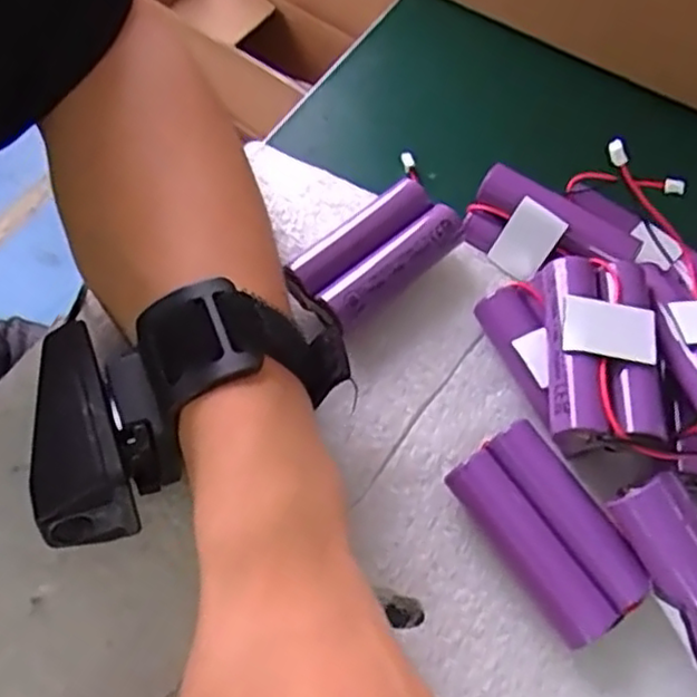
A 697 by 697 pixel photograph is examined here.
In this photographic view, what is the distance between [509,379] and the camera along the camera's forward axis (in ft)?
0.93

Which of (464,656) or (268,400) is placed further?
(464,656)

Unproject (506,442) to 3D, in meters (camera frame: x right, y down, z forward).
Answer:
(0.054, 0.032, 0.255)

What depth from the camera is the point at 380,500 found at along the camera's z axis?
0.26m

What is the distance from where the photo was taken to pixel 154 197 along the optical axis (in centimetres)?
24.7

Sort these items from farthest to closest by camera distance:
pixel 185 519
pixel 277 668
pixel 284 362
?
pixel 185 519 → pixel 284 362 → pixel 277 668

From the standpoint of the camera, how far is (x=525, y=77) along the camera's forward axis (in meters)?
0.39

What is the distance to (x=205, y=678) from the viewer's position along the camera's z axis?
0.18m

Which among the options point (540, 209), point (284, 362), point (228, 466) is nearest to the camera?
point (228, 466)

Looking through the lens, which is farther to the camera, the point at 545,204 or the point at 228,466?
the point at 545,204

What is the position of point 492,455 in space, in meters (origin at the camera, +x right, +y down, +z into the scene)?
(0.048, 0.036, 0.251)

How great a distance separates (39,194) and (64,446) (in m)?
1.10

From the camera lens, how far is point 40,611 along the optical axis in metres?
0.24

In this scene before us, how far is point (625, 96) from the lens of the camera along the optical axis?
0.37 metres

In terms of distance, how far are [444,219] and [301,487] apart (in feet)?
0.43

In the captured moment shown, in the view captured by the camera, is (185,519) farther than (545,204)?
No

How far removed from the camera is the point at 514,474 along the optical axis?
251 millimetres

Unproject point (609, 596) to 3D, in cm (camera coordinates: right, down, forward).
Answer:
(8.1, 7.7, 23.3)

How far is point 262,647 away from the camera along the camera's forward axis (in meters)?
0.17

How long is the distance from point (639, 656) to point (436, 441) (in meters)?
0.09

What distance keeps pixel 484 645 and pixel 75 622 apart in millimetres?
130

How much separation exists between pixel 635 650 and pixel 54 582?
18.7cm

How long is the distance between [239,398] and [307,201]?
5.42 inches
